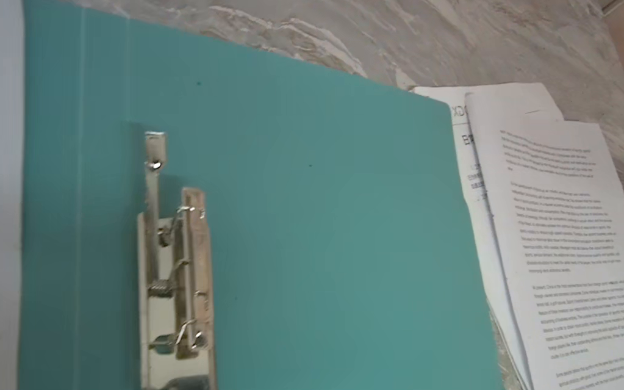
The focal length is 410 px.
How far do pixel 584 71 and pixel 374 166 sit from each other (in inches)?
15.26

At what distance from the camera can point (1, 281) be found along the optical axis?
163 mm

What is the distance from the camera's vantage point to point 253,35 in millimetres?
276

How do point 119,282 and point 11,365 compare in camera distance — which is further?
point 119,282

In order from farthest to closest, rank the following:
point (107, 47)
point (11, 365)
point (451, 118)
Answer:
point (451, 118) → point (107, 47) → point (11, 365)

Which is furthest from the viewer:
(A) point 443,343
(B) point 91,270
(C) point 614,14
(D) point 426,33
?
(C) point 614,14

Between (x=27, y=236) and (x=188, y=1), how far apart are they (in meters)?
0.157

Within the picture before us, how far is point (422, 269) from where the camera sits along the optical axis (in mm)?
267

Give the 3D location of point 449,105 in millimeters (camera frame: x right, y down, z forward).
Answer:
(115, -66, 350)

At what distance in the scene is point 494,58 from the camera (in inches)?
16.38

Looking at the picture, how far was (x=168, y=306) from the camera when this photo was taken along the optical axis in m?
0.178

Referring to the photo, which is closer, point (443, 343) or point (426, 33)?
point (443, 343)

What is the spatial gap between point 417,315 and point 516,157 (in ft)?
0.637

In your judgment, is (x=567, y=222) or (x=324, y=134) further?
(x=567, y=222)

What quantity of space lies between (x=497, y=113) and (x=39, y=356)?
1.231 feet

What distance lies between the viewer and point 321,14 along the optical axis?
1.033 feet

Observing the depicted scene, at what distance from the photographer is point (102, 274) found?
18.1cm

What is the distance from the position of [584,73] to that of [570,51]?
30mm

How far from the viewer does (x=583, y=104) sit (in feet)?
1.568

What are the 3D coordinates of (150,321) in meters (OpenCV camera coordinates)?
(-0.070, 0.052, 0.174)

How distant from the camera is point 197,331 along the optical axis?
0.575 ft

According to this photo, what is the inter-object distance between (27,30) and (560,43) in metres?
0.525

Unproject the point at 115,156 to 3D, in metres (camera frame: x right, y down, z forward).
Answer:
(-0.094, -0.015, 0.204)
